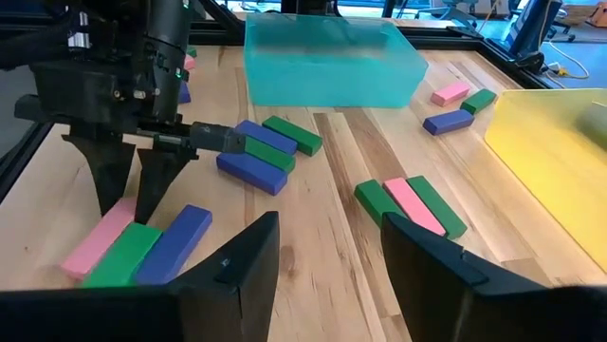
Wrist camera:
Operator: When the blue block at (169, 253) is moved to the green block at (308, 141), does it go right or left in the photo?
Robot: Right.
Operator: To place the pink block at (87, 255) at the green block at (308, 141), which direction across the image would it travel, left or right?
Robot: Right.
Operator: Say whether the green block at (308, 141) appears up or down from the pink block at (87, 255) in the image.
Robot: Up.
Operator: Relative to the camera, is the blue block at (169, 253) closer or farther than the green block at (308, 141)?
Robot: Closer.
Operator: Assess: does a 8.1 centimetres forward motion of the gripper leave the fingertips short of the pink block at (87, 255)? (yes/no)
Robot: Yes.
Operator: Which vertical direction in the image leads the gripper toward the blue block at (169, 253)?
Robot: Down.
